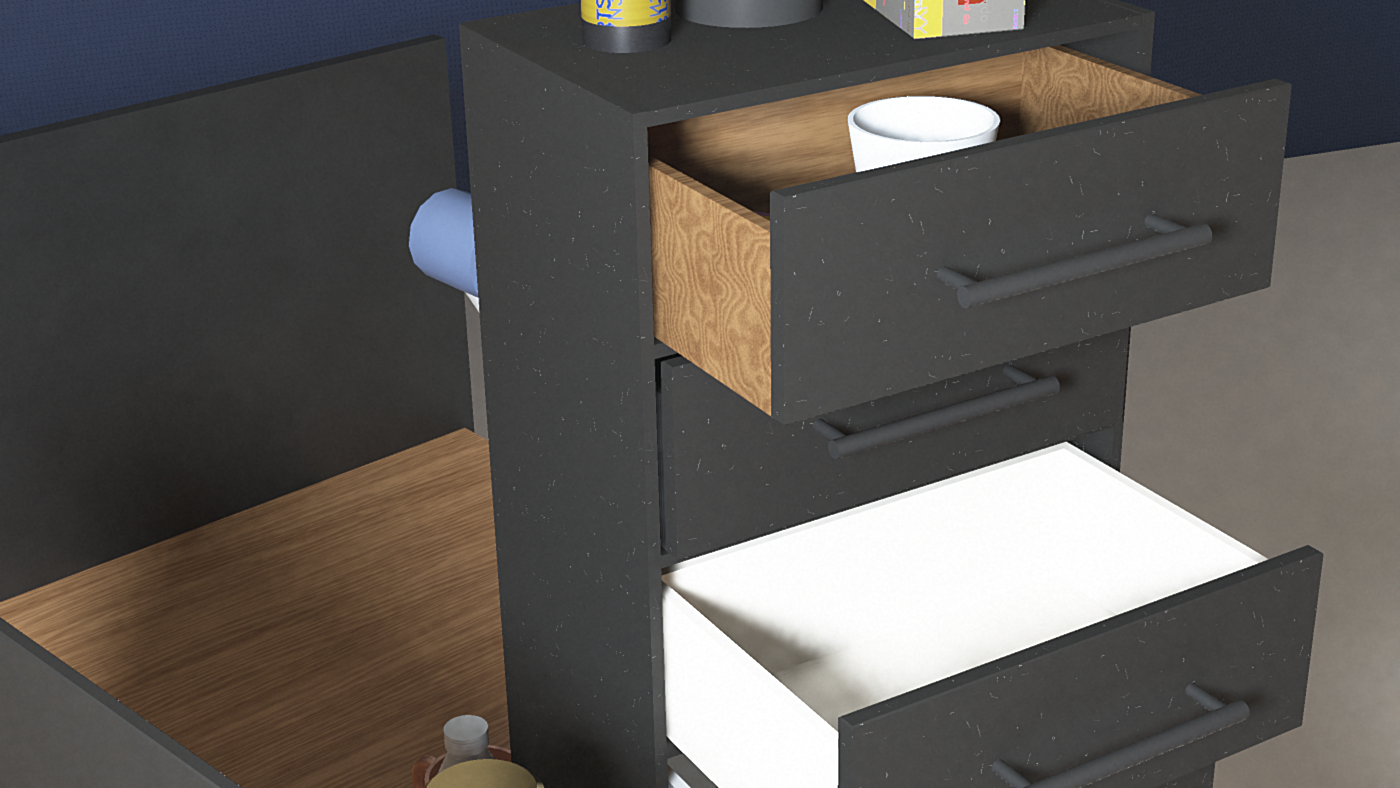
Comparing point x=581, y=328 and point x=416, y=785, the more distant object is point x=416, y=785.
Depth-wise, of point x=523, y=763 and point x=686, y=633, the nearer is point x=686, y=633.
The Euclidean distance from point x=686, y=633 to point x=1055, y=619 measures 1 foot.
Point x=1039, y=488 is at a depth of 4 feet.
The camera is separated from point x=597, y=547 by 4 feet.
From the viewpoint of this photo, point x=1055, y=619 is 4 feet away.
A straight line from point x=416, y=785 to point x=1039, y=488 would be 2 feet long.
